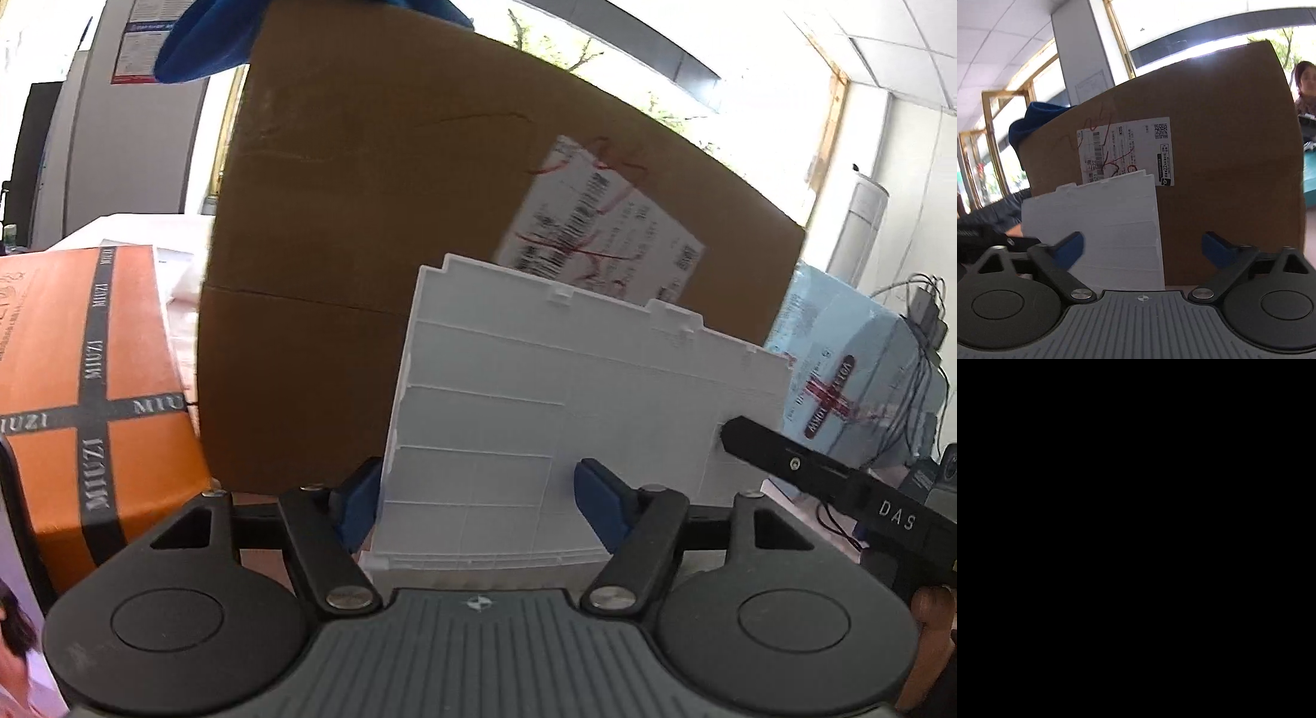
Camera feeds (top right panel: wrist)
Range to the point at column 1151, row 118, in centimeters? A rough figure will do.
I'd estimate 24 cm.
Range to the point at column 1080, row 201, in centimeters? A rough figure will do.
I'd estimate 22 cm.
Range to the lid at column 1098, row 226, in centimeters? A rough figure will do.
I'd estimate 20 cm.
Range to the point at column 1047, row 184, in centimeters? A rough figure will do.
I'd estimate 34 cm.
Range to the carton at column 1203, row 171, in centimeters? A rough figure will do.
I'd estimate 23 cm.
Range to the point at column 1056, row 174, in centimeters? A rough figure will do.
I'd estimate 33 cm.
